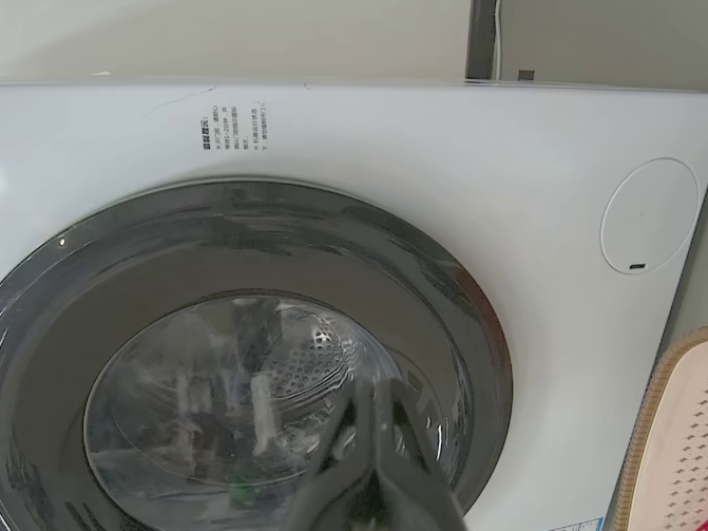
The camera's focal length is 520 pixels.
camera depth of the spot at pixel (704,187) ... 456 mm.
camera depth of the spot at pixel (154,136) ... 379 mm.
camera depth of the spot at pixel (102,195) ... 382 mm.
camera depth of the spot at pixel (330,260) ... 404 mm.
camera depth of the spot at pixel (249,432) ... 498 mm.
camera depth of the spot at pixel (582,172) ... 434 mm.
